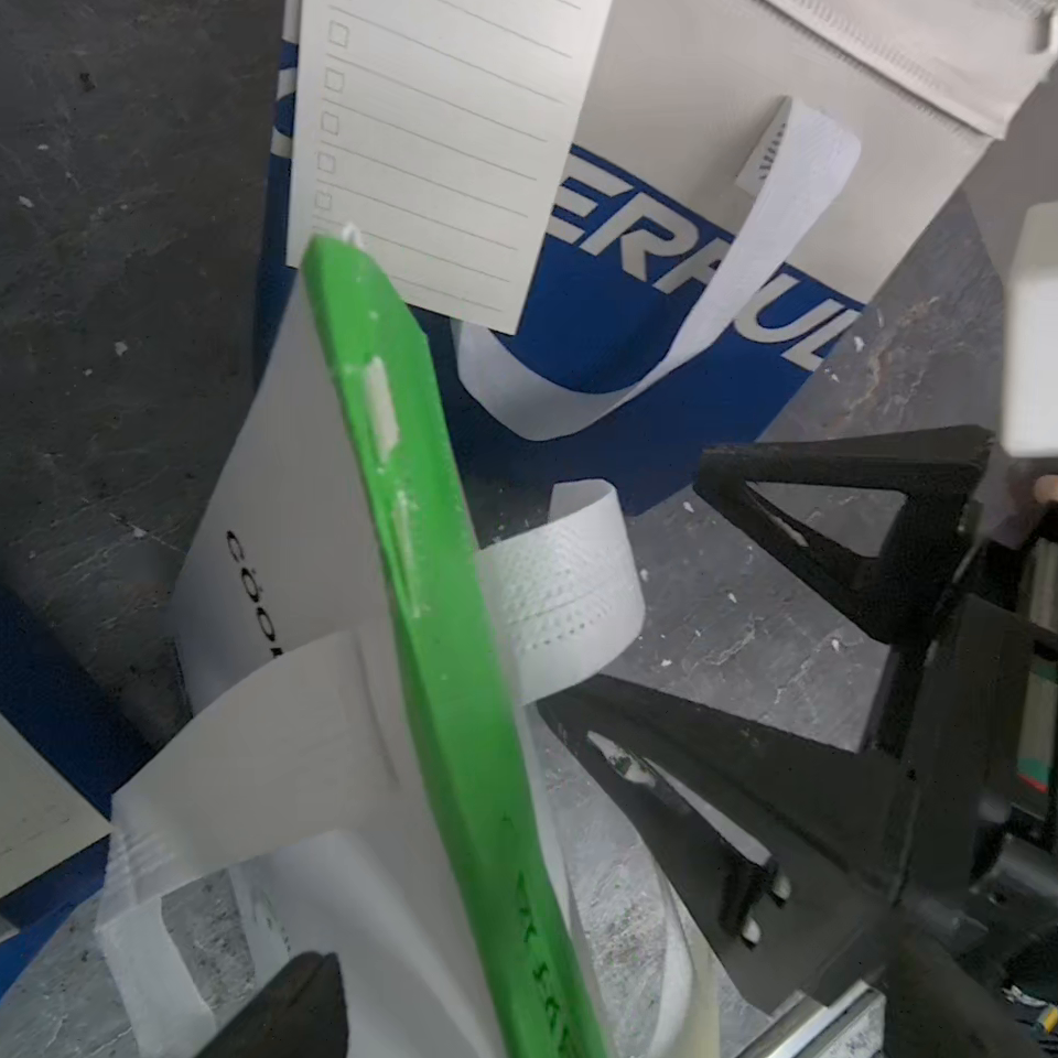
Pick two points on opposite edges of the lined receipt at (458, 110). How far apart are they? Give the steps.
Physical span ≈ 7.0 cm
Edge pixels: (300, 65), (571, 142)
Span in pixels = sqrt((571 - 300)^2 + (142 - 65)^2) = 282 px
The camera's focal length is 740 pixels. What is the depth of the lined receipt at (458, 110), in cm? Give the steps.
Depth = focal length * physical span / span in pixels = 740 * 7.0 / 282 = 18.4 cm
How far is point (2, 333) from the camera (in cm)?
30.9
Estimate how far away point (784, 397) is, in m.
0.290
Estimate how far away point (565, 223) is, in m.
0.244
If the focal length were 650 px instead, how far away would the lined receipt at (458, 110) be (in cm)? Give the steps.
Depth = focal length * physical span / span in pixels = 650 * 7.0 / 282 = 16.1 cm
